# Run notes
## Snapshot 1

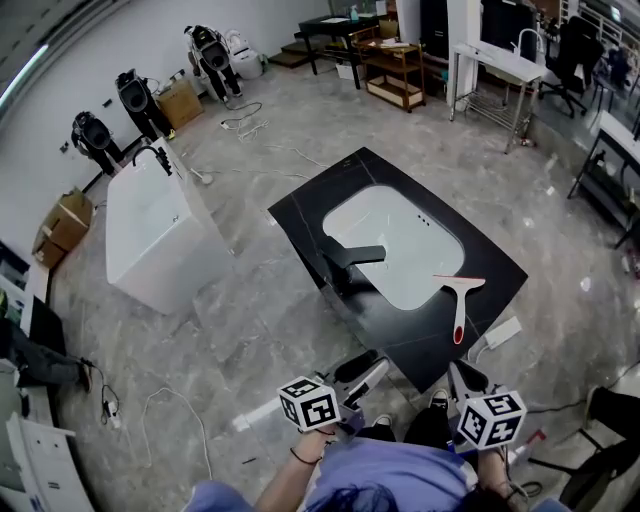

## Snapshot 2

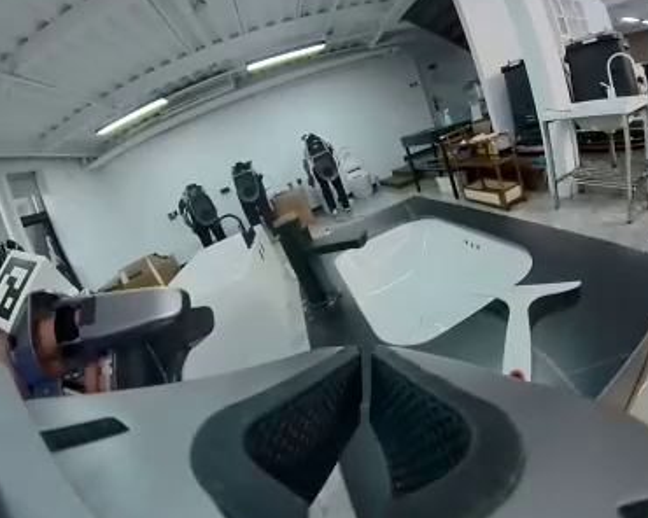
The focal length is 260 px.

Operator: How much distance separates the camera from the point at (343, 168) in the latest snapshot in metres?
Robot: 4.54
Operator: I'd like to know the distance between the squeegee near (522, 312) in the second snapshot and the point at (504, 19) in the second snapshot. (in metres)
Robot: 3.52
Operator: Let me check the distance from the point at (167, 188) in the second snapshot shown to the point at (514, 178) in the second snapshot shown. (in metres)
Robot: 5.28
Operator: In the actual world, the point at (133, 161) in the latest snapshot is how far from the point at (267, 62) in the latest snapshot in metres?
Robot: 3.03
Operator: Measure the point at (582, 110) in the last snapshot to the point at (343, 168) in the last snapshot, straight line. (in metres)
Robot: 3.75
